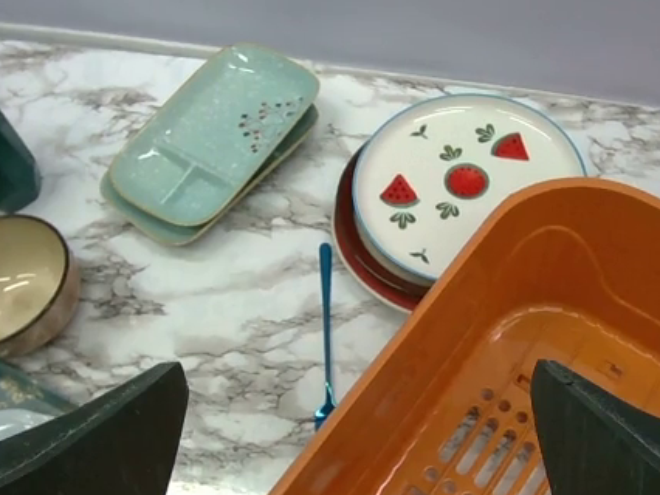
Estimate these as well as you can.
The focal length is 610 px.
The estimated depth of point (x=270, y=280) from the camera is 22 inches.
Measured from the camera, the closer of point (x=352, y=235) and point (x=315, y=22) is point (x=352, y=235).
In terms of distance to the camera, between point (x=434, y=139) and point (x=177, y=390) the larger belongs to point (x=434, y=139).
